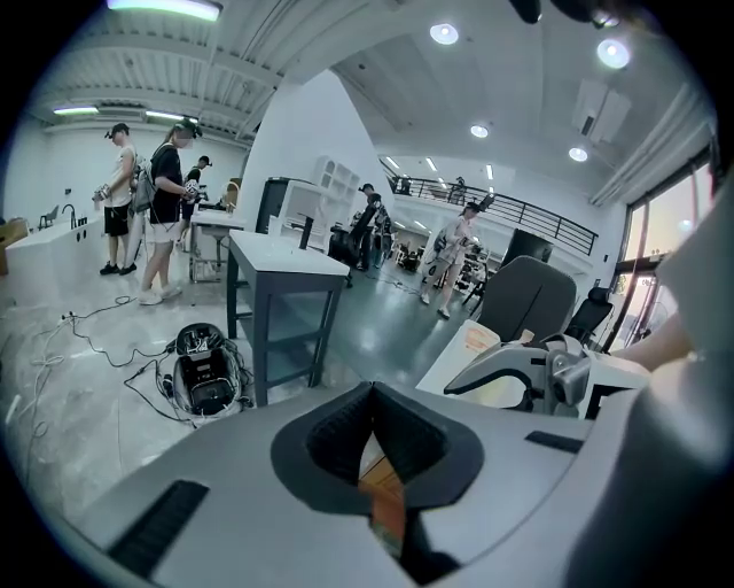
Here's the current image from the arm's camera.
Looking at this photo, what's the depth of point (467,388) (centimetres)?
16.3 cm
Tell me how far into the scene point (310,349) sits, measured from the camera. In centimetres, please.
100.2 cm
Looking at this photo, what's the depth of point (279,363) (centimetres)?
82.4 cm
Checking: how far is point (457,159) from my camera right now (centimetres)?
514.5 cm
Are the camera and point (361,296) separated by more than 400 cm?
no
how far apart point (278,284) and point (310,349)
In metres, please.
0.590 m
